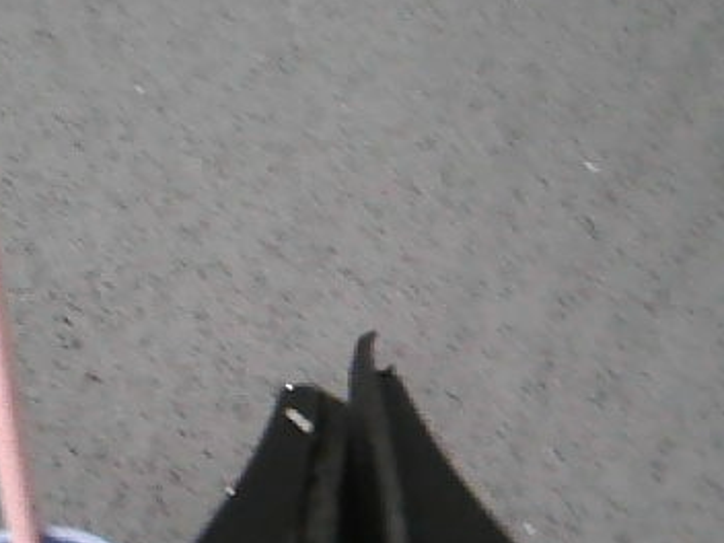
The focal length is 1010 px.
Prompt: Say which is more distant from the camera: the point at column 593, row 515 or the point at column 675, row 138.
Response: The point at column 675, row 138.

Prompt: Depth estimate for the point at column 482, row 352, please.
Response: About 41.4 cm.

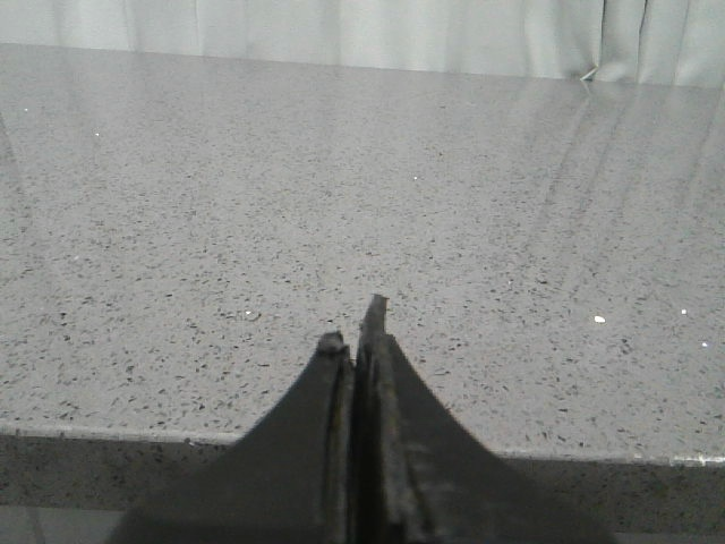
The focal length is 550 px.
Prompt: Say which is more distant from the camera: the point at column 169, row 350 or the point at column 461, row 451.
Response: The point at column 169, row 350.

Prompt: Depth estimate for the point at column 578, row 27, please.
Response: About 72.3 cm.

